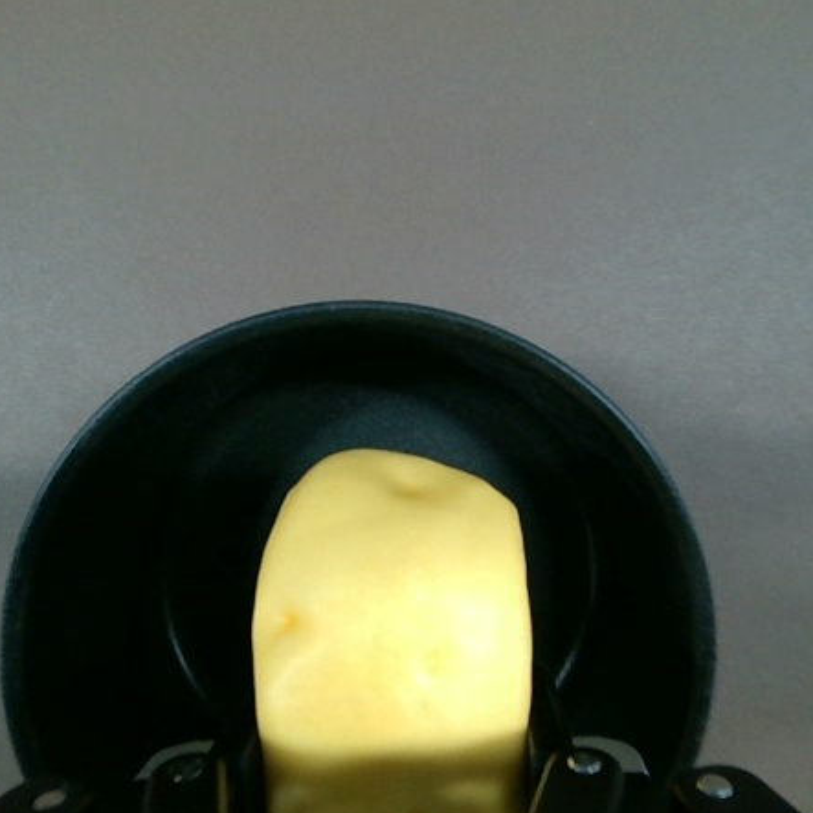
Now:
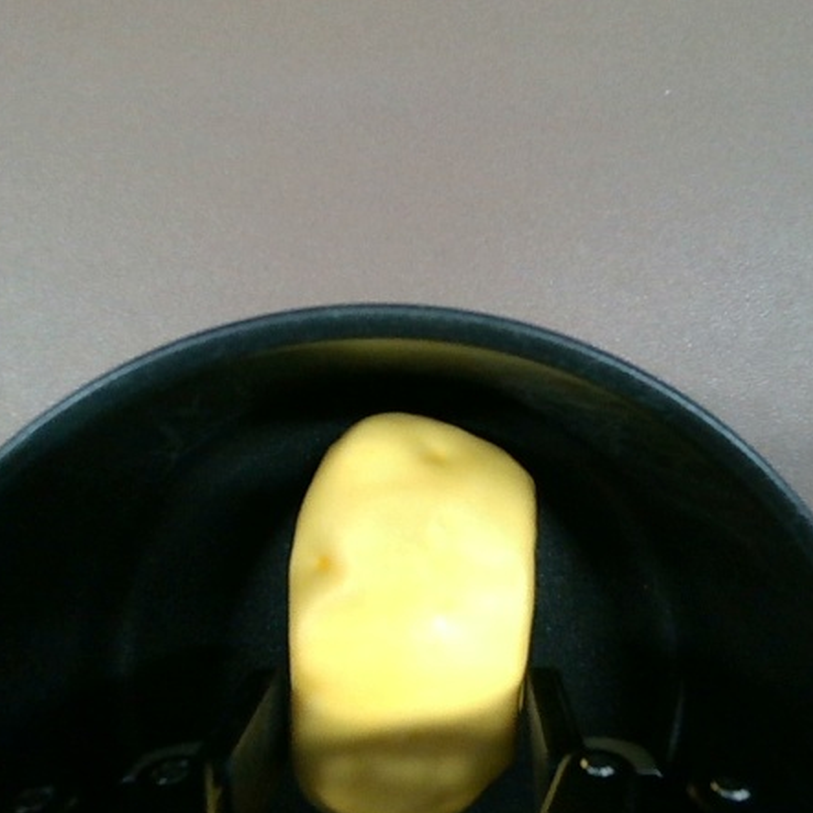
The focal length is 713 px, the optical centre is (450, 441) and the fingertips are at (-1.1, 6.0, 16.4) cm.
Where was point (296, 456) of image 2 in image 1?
[291, 418]
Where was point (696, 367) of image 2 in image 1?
[610, 340]
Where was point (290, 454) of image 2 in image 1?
[286, 417]
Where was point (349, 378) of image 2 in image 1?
[336, 350]
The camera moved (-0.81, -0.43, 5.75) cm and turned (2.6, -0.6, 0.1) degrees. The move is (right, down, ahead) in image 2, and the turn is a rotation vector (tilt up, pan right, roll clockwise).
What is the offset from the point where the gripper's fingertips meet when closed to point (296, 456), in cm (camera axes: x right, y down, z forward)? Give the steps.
Same point in image 1: (291, 418)
Lens distortion: small
With the camera's turn undone = (291, 418) rotated by (-2.6, 0.6, -0.1) degrees = (299, 451)
Parallax in y = 451 − 456 = -5 px, too small to triangulate
Depth ≈ 17.6 cm
Right of the camera = (x − centre x) × depth / focal length = (296 − 450) × 17.6 / 713 = -3.8 cm
Down from the camera = (y − centre y) × depth / focal length = (456 − 441) × 17.6 / 713 = 0.4 cm
From the fingertips = (right, down, depth) − fingertips = (-3.8, 0.4, 17.6) − (-1.1, 6.0, 16.4) = (-2.7, -5.6, 1.2) cm
Between the fingers? no
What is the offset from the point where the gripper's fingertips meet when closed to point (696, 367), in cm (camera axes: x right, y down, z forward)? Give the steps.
Same point in image 1: (610, 340)
Lens distortion: small
With the camera's turn undone = (610, 340) rotated by (-2.6, 0.6, -0.1) degrees = (617, 372)
Parallax in x = 617 − 696 = -79 px
Pixels from centre = 617 − 450 = 167 px
Depth = (focal length × move right − pixels from centre × move ahead) / parallax = (713 × (-0.81) − 167 × 5.75) / (-79) = (-577.53 − 960.25) / (-79) = -1537.78 / (-79) = 19.5 cm
Right of the camera = (x − centre x) × depth / focal length = (696 − 450) × 19.5 / 713 = 6.7 cm
Down from the camera = (y − centre y) × depth / focal length = (367 − 441) × 19.5 / 713 = -2.0 cm
From the fingertips = (right, down, depth) − fingertips = (6.7, -2.0, 19.5) − (-1.1, 6.0, 16.4) = (7.8, -8.0, 3.1) cm
Between the fingers? no
